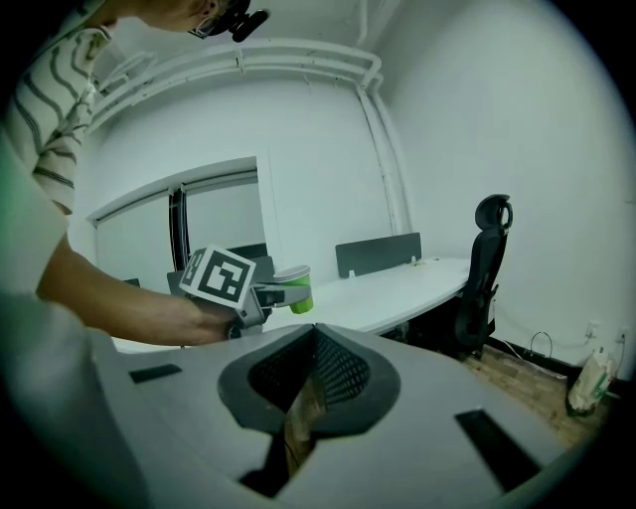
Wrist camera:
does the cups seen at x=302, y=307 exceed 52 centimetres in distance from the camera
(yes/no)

no

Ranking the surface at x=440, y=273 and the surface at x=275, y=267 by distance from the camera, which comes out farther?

surface at x=275, y=267

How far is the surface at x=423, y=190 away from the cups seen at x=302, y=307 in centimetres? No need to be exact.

148

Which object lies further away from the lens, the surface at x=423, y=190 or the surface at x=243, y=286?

surface at x=423, y=190

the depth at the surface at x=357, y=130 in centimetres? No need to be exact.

120

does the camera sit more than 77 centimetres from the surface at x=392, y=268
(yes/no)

yes

